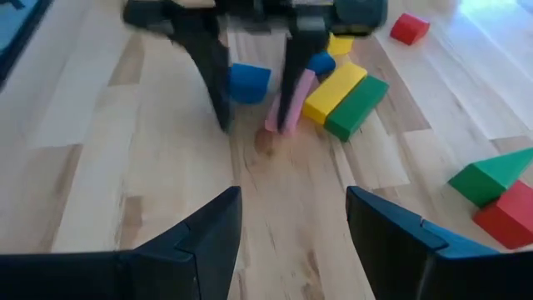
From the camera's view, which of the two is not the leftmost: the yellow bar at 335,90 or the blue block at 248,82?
the yellow bar
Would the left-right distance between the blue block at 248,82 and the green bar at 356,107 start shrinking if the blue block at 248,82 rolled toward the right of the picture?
yes
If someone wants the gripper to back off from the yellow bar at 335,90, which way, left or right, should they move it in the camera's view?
left
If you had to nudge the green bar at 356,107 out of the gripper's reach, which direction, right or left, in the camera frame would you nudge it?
right
